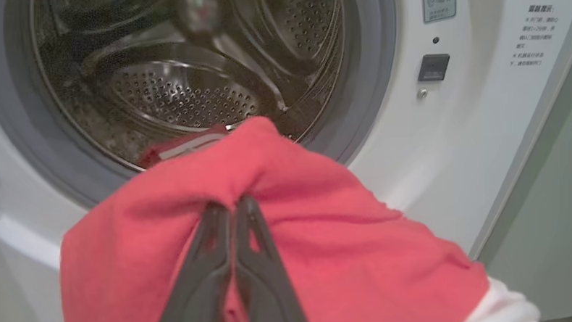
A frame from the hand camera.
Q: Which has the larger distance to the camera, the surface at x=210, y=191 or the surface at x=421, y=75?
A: The surface at x=421, y=75.
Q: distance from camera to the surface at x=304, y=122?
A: 35.5 centimetres.
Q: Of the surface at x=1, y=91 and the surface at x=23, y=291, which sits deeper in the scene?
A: The surface at x=23, y=291.
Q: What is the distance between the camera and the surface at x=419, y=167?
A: 36.1 centimetres.
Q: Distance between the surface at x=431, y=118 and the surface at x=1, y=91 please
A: 36.8 centimetres.
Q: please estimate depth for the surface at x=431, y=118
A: 34.0 centimetres.
